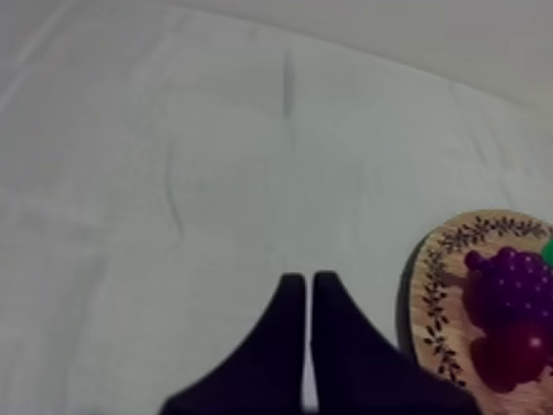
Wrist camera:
Input: At what distance from the camera does the spot at [32, 267] appear, in inches?
Output: about 12.3 inches
Input: At what distance from the camera does the spot at [397, 227] appear, in inches?
Output: about 16.3 inches
Input: At what distance from the camera does the spot at [344, 329] appear, in inches?
Output: about 3.8 inches
Input: At what distance from the camera does the spot at [233, 30] appear, in inches?
Output: about 23.5 inches
Input: At what distance from the camera does the spot at [156, 304] appear, in inches?
Output: about 12.6 inches
Input: At what distance from the camera does the spot at [119, 367] appear, in inches?
Output: about 11.1 inches
Input: How far does the spot at [405, 267] lie from the point of view of this shot, in inches?
Output: about 15.1 inches
